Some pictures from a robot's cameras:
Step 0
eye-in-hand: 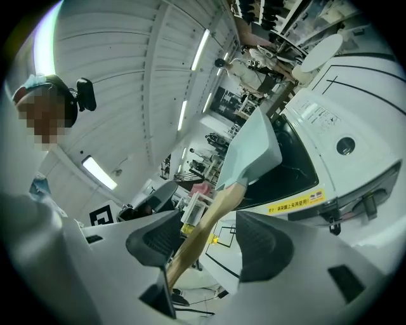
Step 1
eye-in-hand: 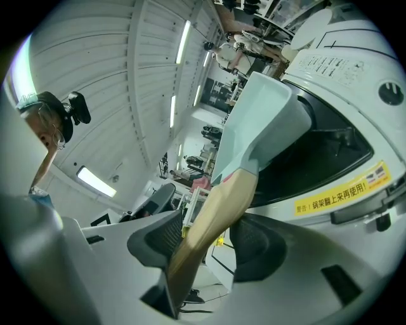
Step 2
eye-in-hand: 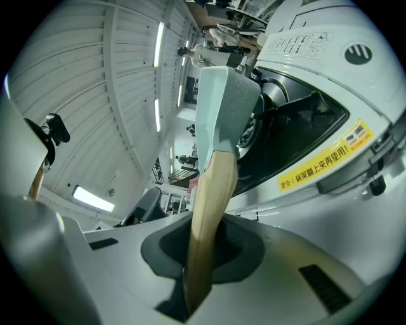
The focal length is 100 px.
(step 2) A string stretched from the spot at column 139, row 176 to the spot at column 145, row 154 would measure 3.2 ft.
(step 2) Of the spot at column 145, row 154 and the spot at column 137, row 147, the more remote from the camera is the spot at column 145, row 154.
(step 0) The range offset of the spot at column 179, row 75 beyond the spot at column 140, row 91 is 2.5 ft.
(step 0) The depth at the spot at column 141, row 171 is 11.6 ft.
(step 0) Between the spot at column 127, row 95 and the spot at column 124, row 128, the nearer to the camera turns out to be the spot at column 127, row 95.
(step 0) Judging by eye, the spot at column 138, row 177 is 11.5 ft from the camera.
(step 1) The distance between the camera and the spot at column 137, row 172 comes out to 10.8 ft.
